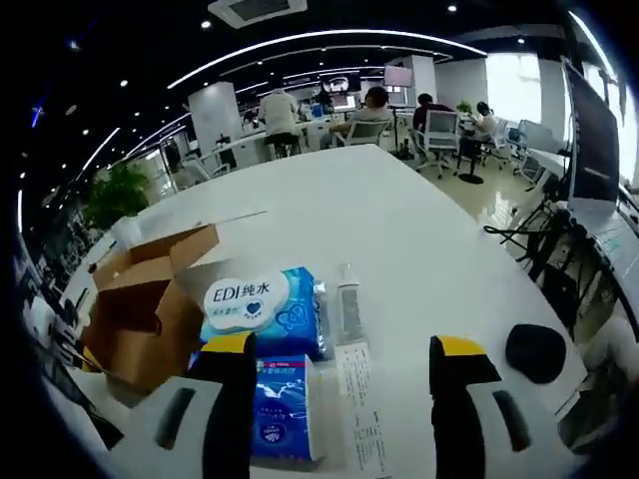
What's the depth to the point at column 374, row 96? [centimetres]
About 172.7 centimetres.
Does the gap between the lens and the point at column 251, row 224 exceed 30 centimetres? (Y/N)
Y.
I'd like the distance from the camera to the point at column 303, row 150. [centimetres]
About 282.0 centimetres.
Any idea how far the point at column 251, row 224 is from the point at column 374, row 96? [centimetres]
About 199.8 centimetres.
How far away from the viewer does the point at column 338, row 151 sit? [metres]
About 0.948 metres.
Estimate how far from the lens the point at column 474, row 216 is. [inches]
About 67.5 inches.
